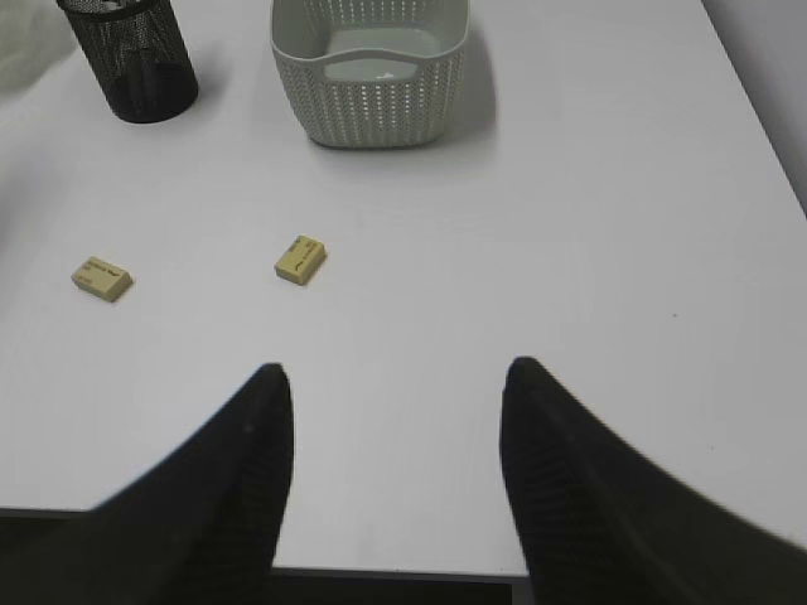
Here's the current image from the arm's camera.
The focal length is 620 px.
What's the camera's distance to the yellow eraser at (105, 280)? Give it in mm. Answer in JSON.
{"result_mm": 405}
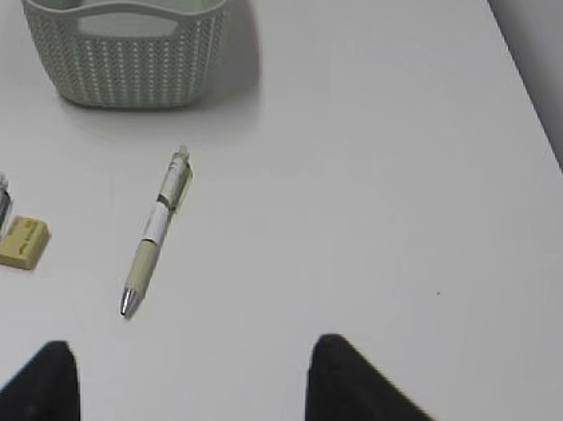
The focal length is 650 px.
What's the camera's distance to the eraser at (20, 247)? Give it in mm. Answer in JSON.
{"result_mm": 403}
